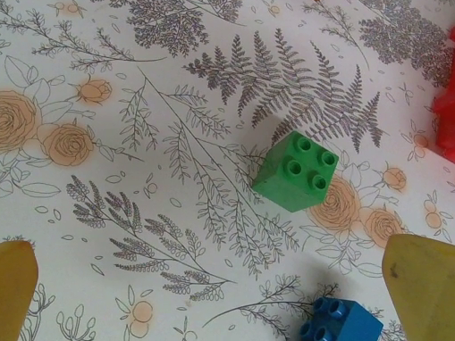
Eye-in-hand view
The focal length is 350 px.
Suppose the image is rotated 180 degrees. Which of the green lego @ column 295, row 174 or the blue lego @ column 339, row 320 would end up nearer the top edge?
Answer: The blue lego.
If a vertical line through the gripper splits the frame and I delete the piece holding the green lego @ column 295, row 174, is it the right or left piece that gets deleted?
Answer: Right.
